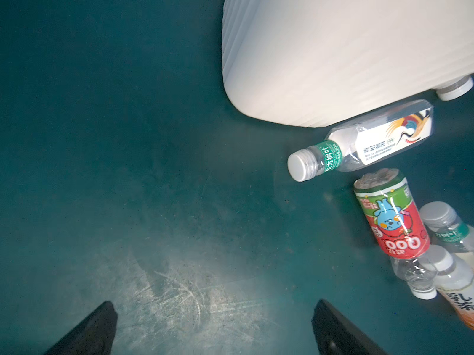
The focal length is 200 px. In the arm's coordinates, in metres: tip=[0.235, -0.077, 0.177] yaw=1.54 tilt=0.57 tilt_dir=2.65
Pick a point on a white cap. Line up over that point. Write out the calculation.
White cap: pixel (438, 213)
Where the gripper would land: (179, 234)
Offset right in the image ≈ 0.420 m
Offset up in the image ≈ 0.016 m
Image right, in the arm's axes = (cos(yaw), sin(yaw)) = (cos(1.54), sin(1.54)) = (0.031, 1.000)
Image up, in the arm's axes = (-sin(yaw), cos(yaw)) = (-1.000, 0.031)
Move = offset right × image right + offset up × image up = 0.420 × (0.031, 1.000) + 0.016 × (-1.000, 0.031) = (-0.003, 0.420) m
Goal = tip + move = (0.235, -0.077) + (-0.003, 0.420) = (0.232, 0.343) m
Distance to move = √((-0.003)² + 0.420²) = 0.420 m
Lined up already (within 0.02 m)? 0.420 ≥ 0.02, so no
